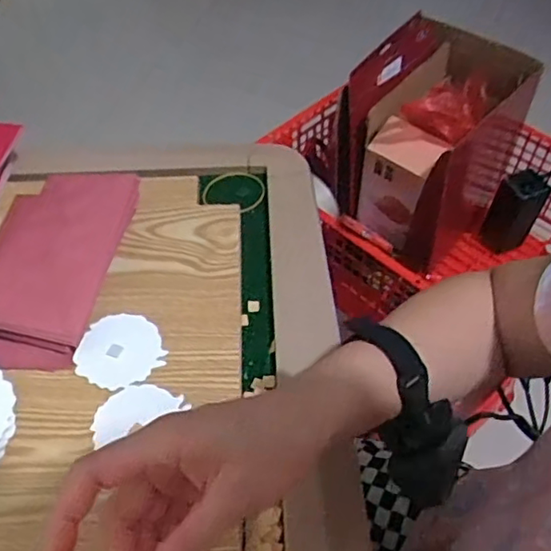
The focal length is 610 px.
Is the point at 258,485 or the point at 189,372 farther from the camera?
the point at 189,372

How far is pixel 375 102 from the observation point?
77.2 cm

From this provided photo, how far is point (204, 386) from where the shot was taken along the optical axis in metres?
0.471

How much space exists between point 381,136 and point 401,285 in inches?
7.67

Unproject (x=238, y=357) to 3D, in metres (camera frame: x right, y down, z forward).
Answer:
(-0.029, 0.065, 0.487)

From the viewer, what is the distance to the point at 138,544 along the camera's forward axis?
0.285m

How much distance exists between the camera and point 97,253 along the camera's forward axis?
1.713 ft

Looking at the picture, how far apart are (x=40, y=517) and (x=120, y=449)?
0.187 m

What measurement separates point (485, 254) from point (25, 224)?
596 mm

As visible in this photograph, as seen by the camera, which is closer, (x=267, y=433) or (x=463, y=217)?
(x=267, y=433)

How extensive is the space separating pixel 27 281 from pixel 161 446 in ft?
0.894

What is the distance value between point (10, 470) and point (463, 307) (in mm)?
335

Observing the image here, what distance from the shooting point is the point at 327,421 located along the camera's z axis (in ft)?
0.966

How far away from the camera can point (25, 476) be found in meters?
0.434

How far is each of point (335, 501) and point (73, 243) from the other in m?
0.297

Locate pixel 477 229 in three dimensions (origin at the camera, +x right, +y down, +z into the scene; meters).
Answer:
(0.280, -0.064, 0.838)

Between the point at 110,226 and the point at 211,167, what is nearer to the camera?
the point at 110,226

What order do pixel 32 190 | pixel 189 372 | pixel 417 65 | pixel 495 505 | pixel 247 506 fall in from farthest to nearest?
1. pixel 417 65
2. pixel 32 190
3. pixel 189 372
4. pixel 495 505
5. pixel 247 506

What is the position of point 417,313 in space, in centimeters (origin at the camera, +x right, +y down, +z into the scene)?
(9.1, 2.5, 38.9)

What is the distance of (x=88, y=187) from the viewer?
0.563m

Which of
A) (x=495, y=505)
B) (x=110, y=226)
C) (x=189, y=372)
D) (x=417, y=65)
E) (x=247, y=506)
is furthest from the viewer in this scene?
(x=417, y=65)

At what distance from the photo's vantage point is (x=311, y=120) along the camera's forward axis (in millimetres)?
902

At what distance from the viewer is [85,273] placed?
0.506 m
